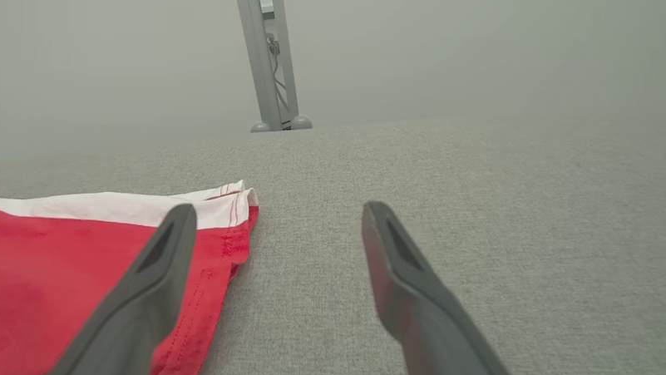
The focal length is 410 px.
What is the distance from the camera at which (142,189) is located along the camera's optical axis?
347 mm

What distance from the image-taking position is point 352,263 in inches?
10.33

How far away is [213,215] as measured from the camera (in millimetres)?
282

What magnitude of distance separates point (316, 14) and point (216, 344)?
22.61 inches

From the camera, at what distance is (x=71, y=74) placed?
683 millimetres

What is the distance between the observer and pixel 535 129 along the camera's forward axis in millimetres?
402

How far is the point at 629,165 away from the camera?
13.26 inches

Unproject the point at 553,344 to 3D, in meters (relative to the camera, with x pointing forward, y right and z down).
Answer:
(0.215, 0.102, 0.073)

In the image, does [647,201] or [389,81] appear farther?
[389,81]

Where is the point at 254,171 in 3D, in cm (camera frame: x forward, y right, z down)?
(36.4, -7.0, -1.4)

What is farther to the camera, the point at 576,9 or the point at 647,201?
the point at 576,9

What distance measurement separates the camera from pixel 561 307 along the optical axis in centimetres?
23.3

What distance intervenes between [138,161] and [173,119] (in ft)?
1.22

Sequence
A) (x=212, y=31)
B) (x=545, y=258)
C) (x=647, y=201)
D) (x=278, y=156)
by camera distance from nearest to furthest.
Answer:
(x=545, y=258) → (x=647, y=201) → (x=278, y=156) → (x=212, y=31)

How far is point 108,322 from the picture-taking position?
0.07 metres

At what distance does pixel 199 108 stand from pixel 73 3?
27.7 centimetres

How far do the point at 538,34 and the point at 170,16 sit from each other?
60.2 centimetres

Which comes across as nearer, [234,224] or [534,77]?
[234,224]

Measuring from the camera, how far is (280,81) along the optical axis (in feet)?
2.39

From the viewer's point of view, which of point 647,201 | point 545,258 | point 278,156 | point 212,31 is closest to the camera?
point 545,258

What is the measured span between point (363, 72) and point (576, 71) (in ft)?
1.14

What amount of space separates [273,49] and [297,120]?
14.0cm

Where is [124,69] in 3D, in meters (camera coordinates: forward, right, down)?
(0.684, -0.375, -0.211)
